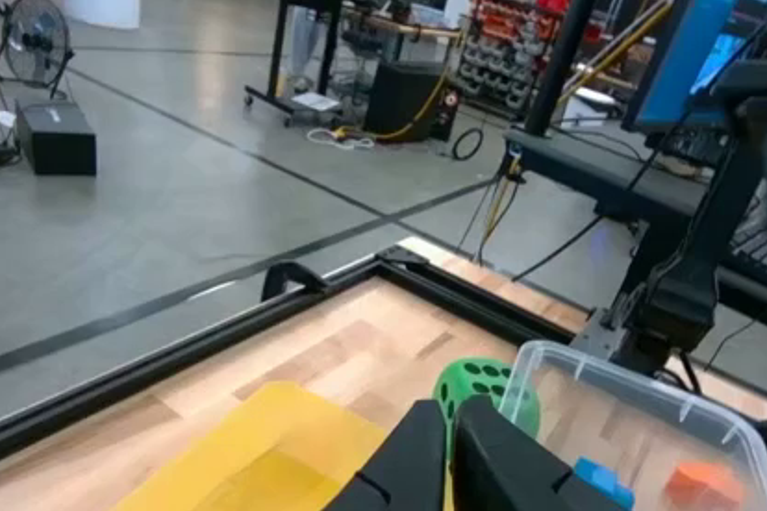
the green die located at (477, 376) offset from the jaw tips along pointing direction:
40 centimeters.
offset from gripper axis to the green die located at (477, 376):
Right: 7 centimeters and down: 18 centimeters.
